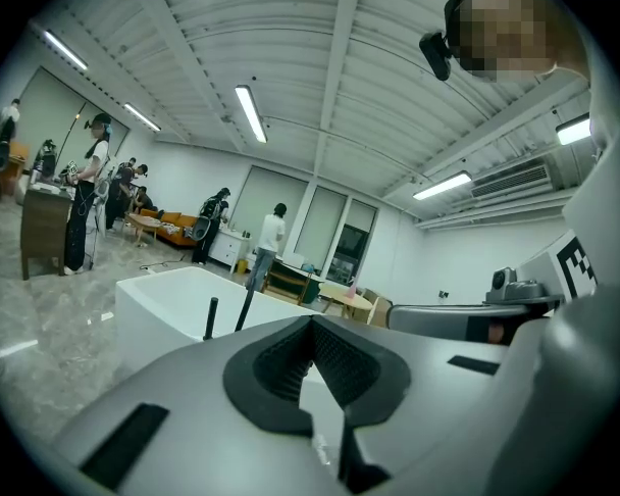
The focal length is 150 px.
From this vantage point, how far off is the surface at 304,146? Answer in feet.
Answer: 8.7 feet
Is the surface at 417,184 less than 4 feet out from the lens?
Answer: no
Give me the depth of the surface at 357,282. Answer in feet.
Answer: 11.7 feet
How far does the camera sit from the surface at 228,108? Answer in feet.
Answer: 6.3 feet
